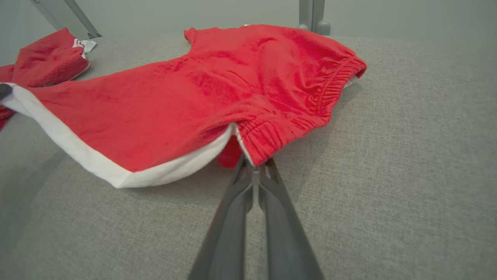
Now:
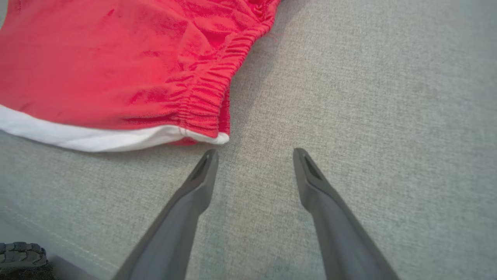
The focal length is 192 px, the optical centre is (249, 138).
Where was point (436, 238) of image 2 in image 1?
out of view
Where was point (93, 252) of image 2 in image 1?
out of view
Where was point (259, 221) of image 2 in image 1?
out of view
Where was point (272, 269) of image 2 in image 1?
out of view
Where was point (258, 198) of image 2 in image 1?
out of view
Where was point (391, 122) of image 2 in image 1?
out of view
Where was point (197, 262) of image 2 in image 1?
out of view
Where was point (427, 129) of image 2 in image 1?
out of view
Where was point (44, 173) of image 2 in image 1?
out of view
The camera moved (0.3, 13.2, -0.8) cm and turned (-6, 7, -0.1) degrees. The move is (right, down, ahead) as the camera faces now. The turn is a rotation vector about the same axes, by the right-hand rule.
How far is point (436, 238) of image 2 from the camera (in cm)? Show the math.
Same point in image 1: out of view, so can't triangulate
Depth ≈ 8.9 cm
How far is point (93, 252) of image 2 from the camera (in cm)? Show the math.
Same point in image 1: out of view, so can't triangulate
Depth ≈ 11.0 cm
